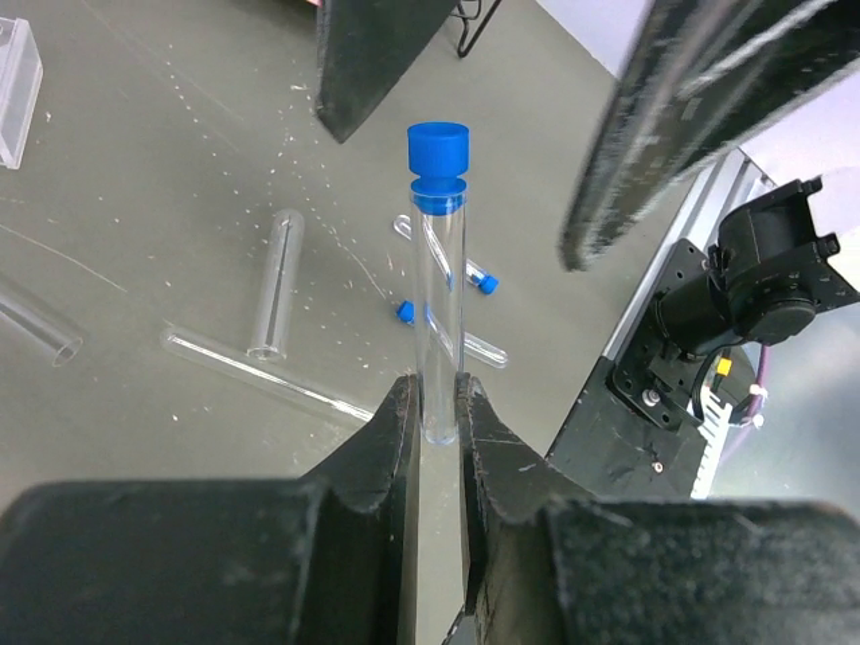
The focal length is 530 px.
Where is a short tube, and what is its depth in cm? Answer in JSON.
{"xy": [28, 321], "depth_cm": 26.5}
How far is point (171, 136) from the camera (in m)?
0.336
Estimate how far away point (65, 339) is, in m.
0.269
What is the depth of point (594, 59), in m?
0.581
